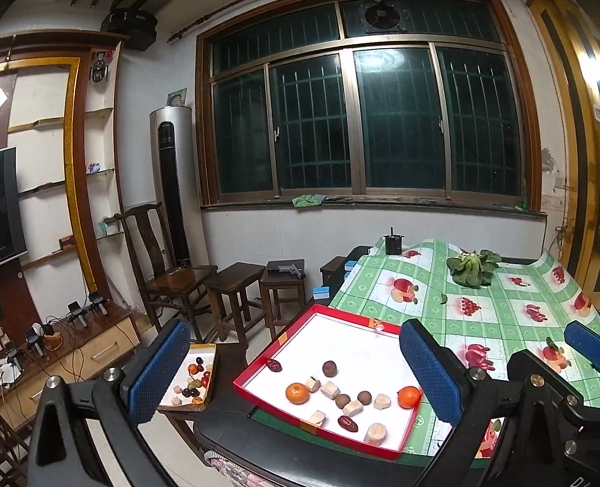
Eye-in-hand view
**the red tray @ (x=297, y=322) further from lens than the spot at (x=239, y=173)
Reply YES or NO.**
NO

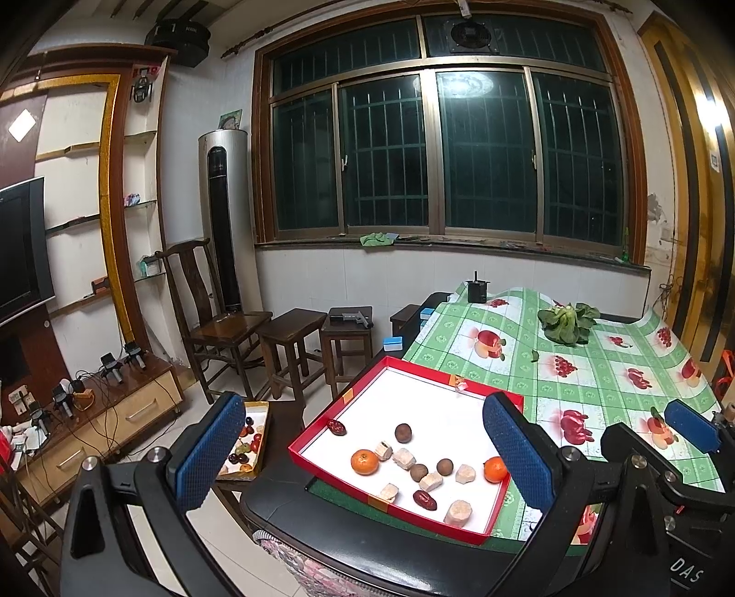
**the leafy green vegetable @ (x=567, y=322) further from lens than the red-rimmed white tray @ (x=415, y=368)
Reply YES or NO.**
YES

